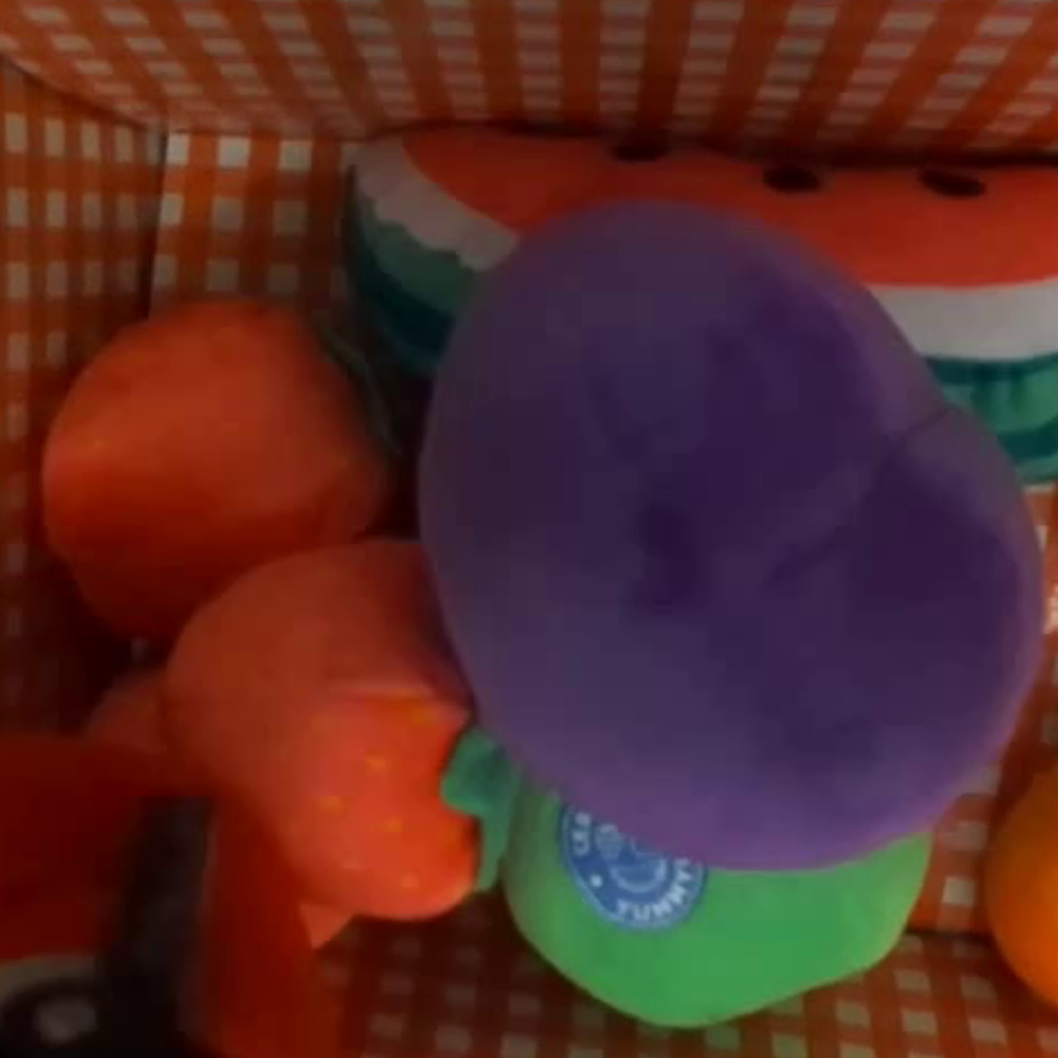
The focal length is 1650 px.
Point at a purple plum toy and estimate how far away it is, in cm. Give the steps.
Pixel: (725, 517)
Edges: (477, 290), (942, 806)
Size in pixels = √((942 - 477)² + (806 - 290)²) = 695 px
True size ≈ 7.8 cm
Distance = focal length · true size / size in pixels = 1650 · 7.8 / 695 = 18.5 cm
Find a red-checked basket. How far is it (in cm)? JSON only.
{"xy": [84, 66], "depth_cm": 23.1}
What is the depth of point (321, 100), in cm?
24.4
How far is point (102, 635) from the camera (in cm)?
27.9
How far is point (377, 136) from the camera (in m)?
0.26
